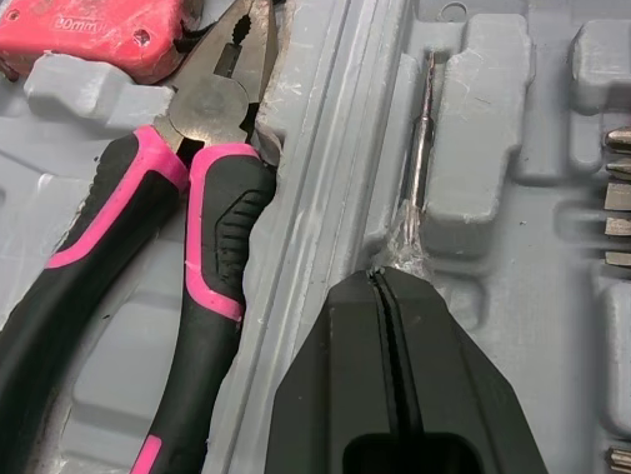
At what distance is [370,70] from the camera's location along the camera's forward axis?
0.126 metres

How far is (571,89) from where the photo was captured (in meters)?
0.117

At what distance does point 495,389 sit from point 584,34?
9.9 cm

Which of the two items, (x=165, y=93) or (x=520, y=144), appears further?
(x=165, y=93)

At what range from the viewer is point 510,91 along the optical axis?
117 millimetres

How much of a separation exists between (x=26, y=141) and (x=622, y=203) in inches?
6.38

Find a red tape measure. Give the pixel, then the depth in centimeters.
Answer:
(100, 6), 15.5 centimeters

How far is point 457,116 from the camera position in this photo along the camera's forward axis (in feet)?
0.386

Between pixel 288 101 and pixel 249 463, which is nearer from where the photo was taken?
pixel 249 463

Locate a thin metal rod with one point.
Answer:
(419, 143)

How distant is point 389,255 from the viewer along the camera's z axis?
4.28 inches

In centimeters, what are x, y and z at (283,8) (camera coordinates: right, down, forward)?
(-1.0, -7.1, 15.4)

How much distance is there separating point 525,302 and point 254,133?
82 millimetres

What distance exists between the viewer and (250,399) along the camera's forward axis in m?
0.101

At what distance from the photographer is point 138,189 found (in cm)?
12.3

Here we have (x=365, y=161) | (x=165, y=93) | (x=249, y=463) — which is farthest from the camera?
(x=165, y=93)

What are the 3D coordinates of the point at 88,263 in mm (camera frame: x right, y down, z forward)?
(-54, 6, 119)

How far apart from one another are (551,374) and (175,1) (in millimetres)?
145

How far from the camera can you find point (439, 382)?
0.063 m
